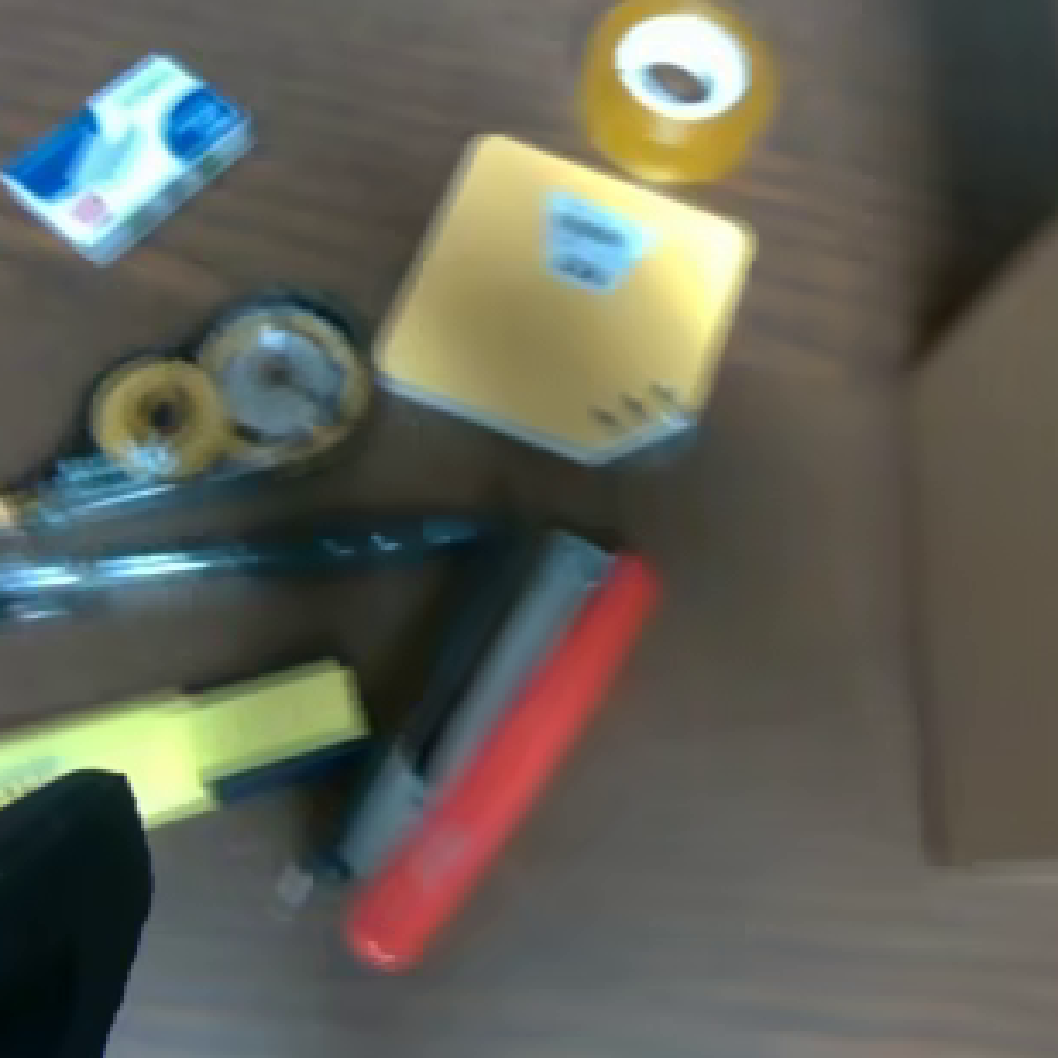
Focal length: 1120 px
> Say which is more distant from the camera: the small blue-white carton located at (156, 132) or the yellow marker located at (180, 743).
the small blue-white carton
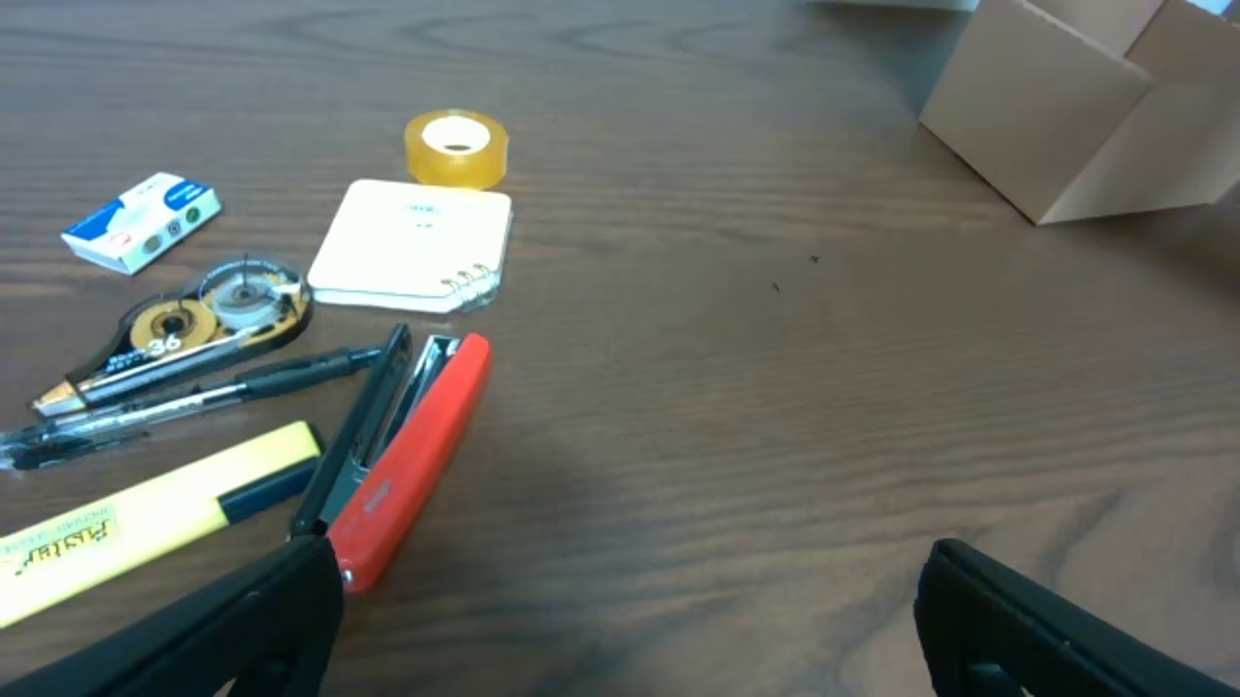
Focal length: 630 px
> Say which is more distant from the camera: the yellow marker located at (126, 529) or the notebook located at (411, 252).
the notebook
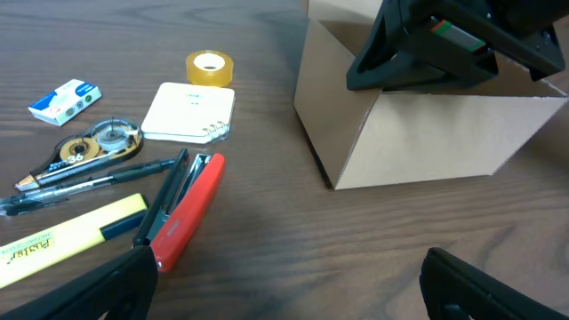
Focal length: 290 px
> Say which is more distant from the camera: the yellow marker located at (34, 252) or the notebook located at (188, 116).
the notebook
